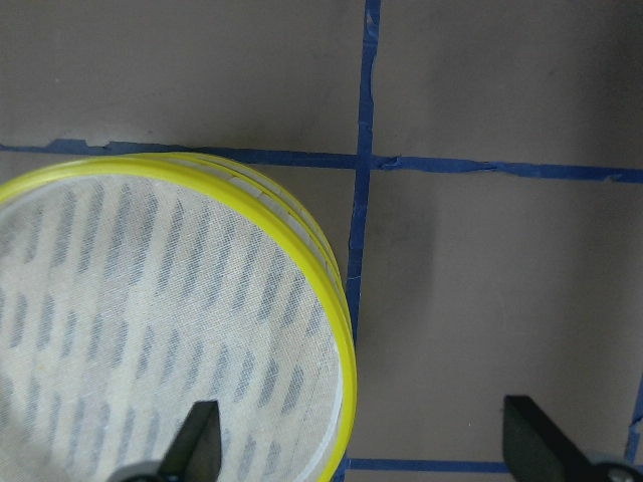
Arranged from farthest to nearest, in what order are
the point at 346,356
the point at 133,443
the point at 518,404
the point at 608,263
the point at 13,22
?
1. the point at 608,263
2. the point at 13,22
3. the point at 133,443
4. the point at 346,356
5. the point at 518,404

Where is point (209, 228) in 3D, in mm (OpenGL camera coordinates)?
(-59, 6, -240)

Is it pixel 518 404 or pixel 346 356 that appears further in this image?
pixel 346 356

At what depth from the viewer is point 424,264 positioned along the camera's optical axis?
13.25 inches

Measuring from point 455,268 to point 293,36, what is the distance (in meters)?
0.19

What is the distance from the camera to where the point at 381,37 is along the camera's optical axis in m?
0.30

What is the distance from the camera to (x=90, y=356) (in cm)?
25.5

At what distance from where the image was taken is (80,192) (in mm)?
234

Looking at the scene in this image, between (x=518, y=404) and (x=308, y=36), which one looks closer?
(x=518, y=404)

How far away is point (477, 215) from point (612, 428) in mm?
210

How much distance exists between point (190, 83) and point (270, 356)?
184 millimetres

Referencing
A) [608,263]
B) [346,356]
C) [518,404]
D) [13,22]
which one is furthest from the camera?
[608,263]

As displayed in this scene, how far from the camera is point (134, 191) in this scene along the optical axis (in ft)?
0.77

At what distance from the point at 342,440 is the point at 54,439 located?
0.541ft

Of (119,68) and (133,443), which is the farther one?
(119,68)

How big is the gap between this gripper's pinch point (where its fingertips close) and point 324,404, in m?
0.10

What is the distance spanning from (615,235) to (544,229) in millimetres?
53

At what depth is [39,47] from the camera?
0.987 ft

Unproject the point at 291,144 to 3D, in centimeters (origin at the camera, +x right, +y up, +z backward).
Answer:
(-2.2, 6.6, -31.6)

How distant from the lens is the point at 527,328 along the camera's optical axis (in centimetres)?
34.9

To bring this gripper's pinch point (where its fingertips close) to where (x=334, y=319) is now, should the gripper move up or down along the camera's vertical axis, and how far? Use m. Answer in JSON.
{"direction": "up", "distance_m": 0.021}

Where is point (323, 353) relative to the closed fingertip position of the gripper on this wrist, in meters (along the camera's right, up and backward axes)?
(-0.012, -0.003, -0.092)

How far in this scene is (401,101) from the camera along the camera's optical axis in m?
0.31

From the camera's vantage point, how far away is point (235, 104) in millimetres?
310

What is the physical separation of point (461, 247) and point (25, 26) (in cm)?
32.6

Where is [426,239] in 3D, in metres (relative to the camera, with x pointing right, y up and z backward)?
(0.073, 0.001, -0.332)

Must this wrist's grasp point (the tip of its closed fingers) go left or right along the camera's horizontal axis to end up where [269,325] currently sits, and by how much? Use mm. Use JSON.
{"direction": "left", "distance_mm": 41}
